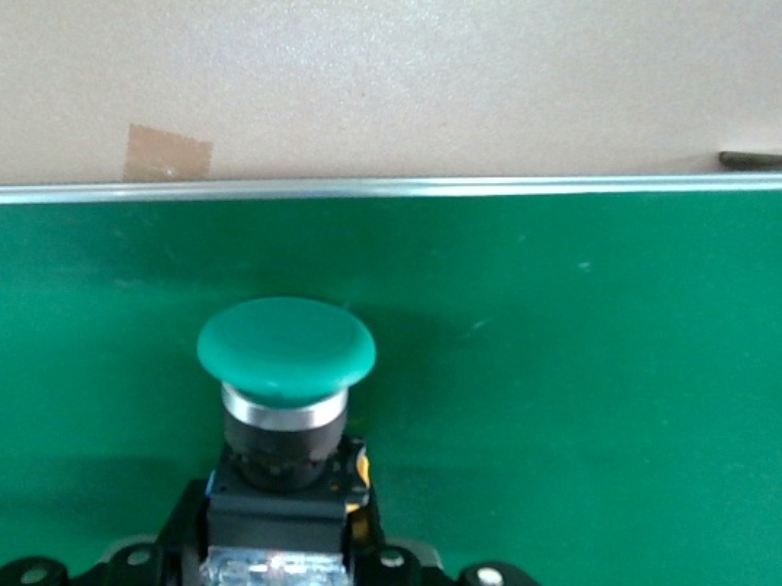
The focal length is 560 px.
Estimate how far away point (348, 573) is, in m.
0.13
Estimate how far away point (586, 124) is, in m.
0.19
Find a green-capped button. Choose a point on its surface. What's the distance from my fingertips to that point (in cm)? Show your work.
Where the fingertips would meet: pixel (283, 515), depth: about 16.4 cm
Green-capped button: pixel (285, 351), depth: about 12.3 cm
Ahead = object depth - fingertip depth = 12.3 - 16.4 = -4.1 cm
Right of the fingertips: about 0.3 cm
Down from the fingertips: about -5.1 cm
Total distance = sqrt(ahead^2 + right^2 + down^2) = sqrt((-4.1)^2 + 0.3^2 + (-5.1)^2) = 6.6 cm
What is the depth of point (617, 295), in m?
0.14
